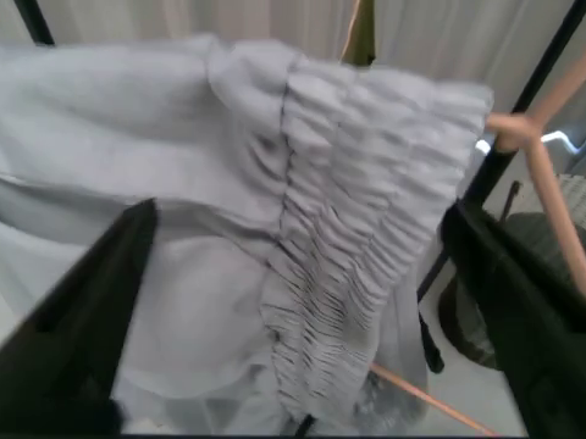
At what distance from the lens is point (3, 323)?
1185mm

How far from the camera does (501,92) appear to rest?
5.327 feet

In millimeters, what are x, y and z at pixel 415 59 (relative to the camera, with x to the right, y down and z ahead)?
(429, -565, 1422)

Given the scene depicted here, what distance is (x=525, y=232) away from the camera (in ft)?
3.975

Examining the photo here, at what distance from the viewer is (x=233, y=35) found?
1.161 m

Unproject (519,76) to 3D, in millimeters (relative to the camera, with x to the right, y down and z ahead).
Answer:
(879, -559, 1593)

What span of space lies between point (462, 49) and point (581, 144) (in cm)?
78.7

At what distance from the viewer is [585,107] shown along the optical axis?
1.752m

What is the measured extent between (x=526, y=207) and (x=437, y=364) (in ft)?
1.674

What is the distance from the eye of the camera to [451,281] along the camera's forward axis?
1.265 meters

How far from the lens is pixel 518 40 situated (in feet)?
4.845

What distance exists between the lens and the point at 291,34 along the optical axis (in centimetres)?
122.4

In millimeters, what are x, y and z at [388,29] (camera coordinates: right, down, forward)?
(309, -617, 1306)

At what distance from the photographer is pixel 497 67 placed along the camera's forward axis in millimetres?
1540

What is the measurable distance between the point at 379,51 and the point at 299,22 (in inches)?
12.11
